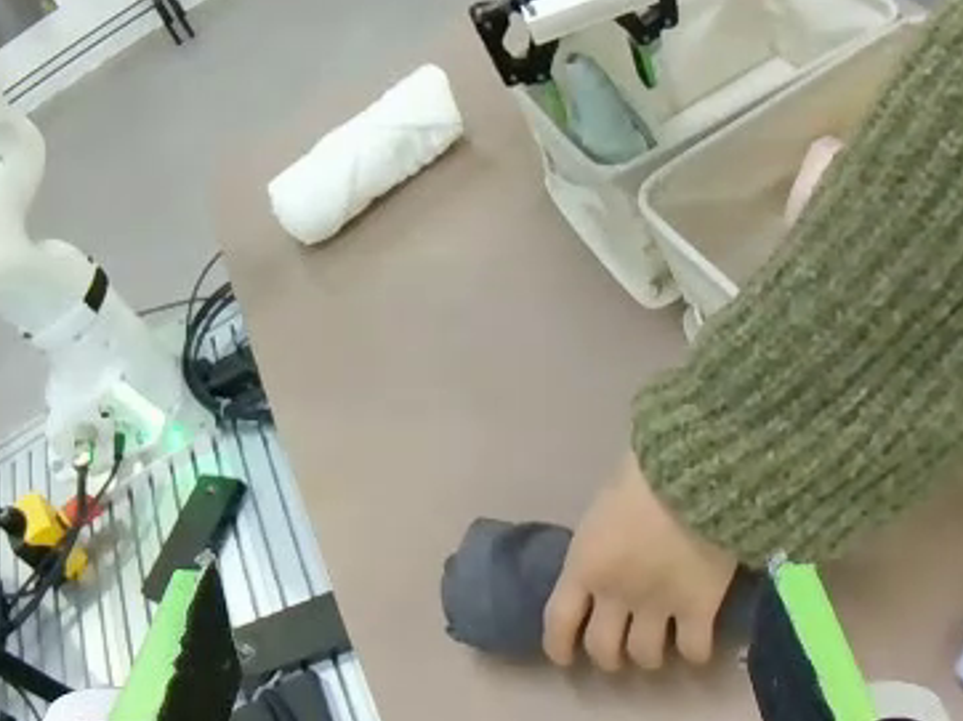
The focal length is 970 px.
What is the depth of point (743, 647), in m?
0.538
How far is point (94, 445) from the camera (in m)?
1.055
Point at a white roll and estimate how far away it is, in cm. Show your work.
Pixel: (413, 123)
Opposite edges: (279, 222), (450, 95)
Apparent size = √((450 − 279)² + (222 − 95)²) = 213 px
True size ≈ 21.3 cm
Depth = focal length × true size / apparent size = 970 × 21.3 / 213 = 97.0 cm
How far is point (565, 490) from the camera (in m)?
0.666
